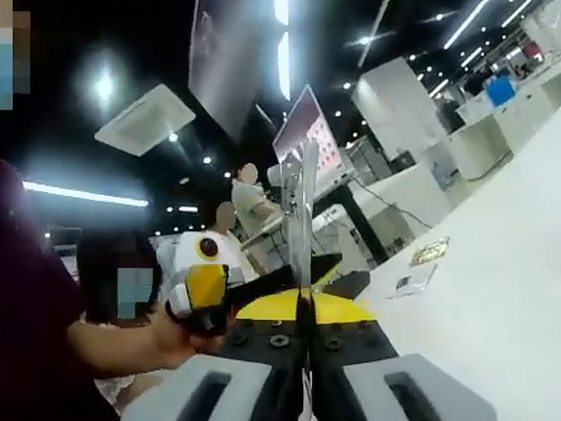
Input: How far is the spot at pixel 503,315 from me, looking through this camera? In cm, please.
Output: It's roughly 15.3 cm from the lens.
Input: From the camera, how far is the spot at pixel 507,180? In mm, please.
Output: 378 mm from the camera.
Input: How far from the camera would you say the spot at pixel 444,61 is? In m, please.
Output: Roughly 3.983 m from the viewpoint.
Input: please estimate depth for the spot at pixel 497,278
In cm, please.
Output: The depth is 19.9 cm.
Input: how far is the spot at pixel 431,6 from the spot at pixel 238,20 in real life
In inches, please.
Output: I'd say 175.8 in.
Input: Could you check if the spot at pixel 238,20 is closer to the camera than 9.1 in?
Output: no
